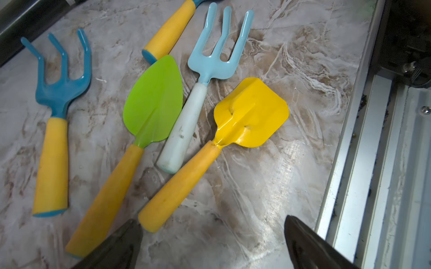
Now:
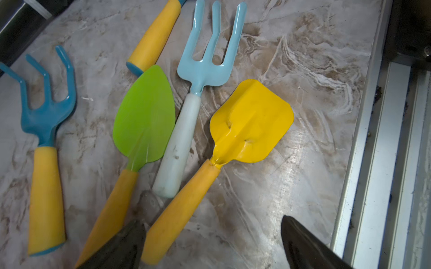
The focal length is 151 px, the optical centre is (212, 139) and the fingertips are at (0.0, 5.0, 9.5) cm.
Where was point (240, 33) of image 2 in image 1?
[247, 36]
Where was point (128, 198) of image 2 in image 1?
[132, 172]
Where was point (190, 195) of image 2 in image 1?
[192, 170]
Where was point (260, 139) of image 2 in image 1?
[258, 127]
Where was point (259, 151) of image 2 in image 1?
[256, 138]
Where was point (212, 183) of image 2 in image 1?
[213, 162]
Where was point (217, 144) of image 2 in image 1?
[220, 128]
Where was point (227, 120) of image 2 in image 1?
[230, 107]
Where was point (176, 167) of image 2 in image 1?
[180, 145]
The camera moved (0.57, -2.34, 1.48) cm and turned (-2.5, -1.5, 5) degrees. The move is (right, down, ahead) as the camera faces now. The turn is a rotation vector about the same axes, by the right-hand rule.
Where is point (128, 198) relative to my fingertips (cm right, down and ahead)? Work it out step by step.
Same point in image 1: (132, 172)
Lens distortion: small
With the camera's turn undone = (132, 172) rotated by (2.5, 1.5, -5) degrees = (141, 171)
Disparity in y = 171 - 198 = -27 px
Pixels from centre = 171 - 139 = 32 px
Depth = (focal length * move down - pixels from centre * move ahead) / disparity = (151 * (-2.34) - 32 * 1.48) / (-27) = (-353.34 - 47.36) / (-27) = -400.7 / (-27) = 14.8 cm
Right of the camera ≈ -8.3 cm
Down from the camera ≈ 5.4 cm
From the fingertips = (right, down, depth) - fingertips = (-8.3, 5.4, 14.8) - (0.0, 5.0, 9.5) = (-8.3, 0.4, 5.3) cm
Between the fingers? no
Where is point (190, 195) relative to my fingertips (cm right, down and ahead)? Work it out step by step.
Same point in image 1: (192, 170)
Lens distortion: small
With the camera's turn undone = (192, 170) rotated by (2.5, 1.5, -5) degrees = (199, 165)
Disparity in y = 165 - 195 = -30 px
Pixels from centre = 165 - 139 = 26 px
Depth = (focal length * move down - pixels from centre * move ahead) / disparity = (151 * (-2.34) - 26 * 1.48) / (-30) = (-353.34 - 38.48) / (-30) = -391.82 / (-30) = 13.1 cm
Right of the camera ≈ -1.9 cm
Down from the camera ≈ 4.5 cm
From the fingertips = (right, down, depth) - fingertips = (-1.9, 4.5, 13.1) - (0.0, 5.0, 9.5) = (-1.9, -0.5, 3.6) cm
Between the fingers? no
